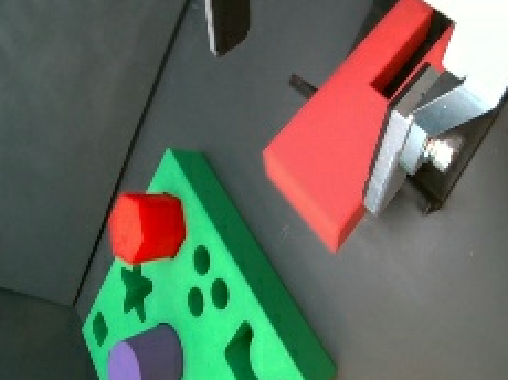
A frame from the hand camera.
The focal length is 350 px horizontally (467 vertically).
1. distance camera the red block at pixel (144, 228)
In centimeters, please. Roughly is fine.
31 cm
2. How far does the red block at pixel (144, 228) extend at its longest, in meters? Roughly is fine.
0.07 m
